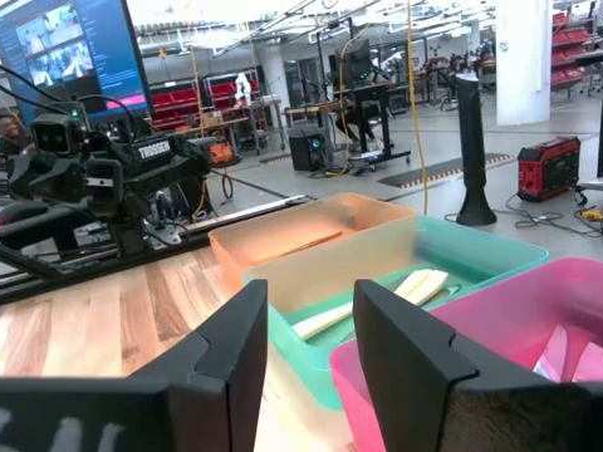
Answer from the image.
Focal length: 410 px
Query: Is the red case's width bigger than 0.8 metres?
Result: no
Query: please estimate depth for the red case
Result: 2.95 metres
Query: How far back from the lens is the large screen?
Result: 1.34 metres
